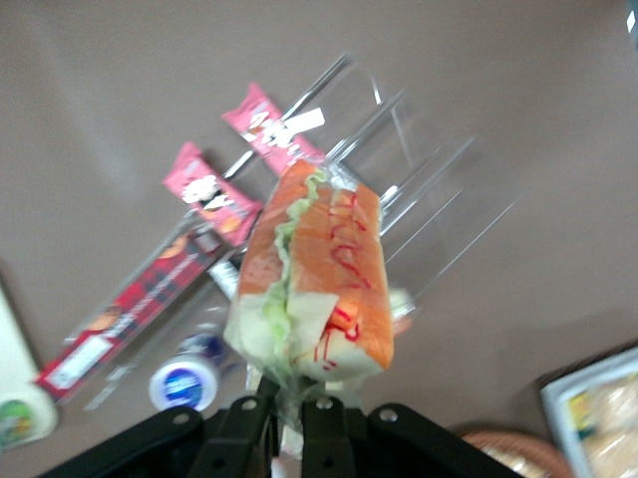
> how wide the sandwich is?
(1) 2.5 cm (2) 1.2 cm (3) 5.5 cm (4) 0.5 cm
3
